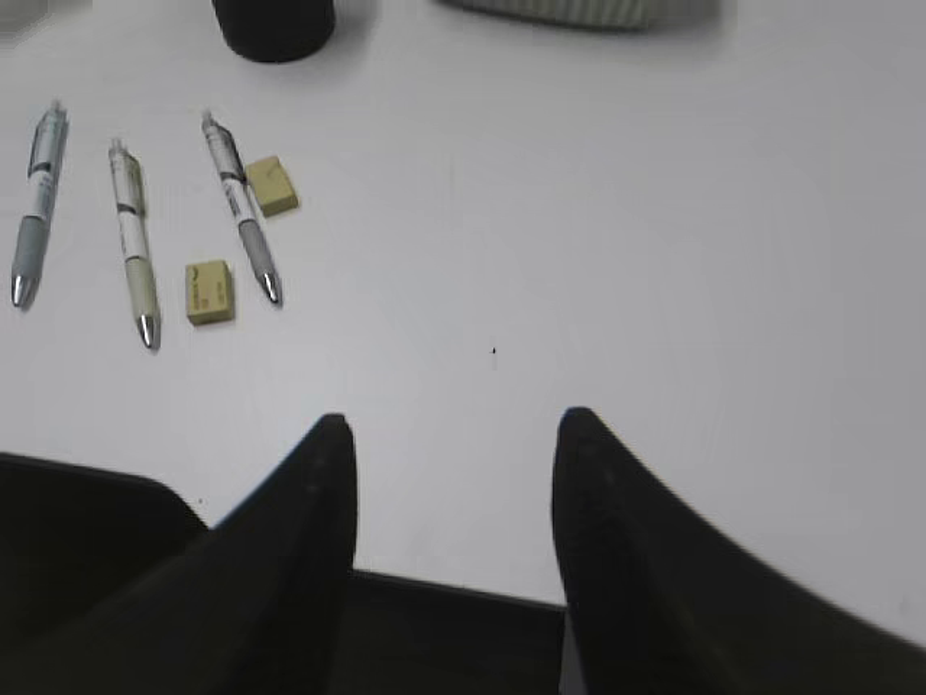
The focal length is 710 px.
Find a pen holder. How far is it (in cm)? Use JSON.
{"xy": [265, 29], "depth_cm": 44.0}
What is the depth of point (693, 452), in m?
0.335
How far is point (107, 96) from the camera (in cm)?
44.3
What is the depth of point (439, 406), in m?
0.345
